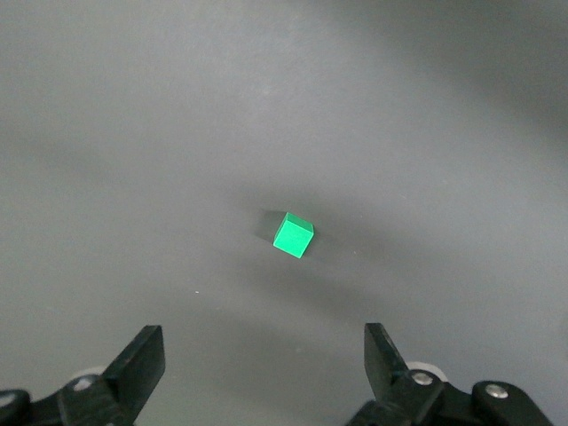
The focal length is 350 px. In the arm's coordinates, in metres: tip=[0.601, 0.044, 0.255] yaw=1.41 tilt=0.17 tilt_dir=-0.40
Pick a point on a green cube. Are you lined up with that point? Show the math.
Green cube: pixel (295, 234)
Where the gripper would land: (285, 216)
Offset right in the picture ≈ 0.011 m
Offset up in the picture ≈ -0.017 m
Picture right, in the arm's axes = (cos(yaw), sin(yaw)) = (cos(1.41), sin(1.41)) = (0.160, 0.987)
Picture up, in the arm's axes = (-sin(yaw), cos(yaw)) = (-0.987, 0.160)
Move = offset right × picture right + offset up × picture up = 0.011 × (0.160, 0.987) + (-0.017) × (-0.987, 0.160) = (0.019, 0.008) m
Target = tip + move = (0.601, 0.044) + (0.019, 0.008) = (0.620, 0.052) m
Distance to move = √(0.019² + 0.008²) = 0.021 m
Lined up (within 0.02 m)? 0.021 ≥ 0.02, so no
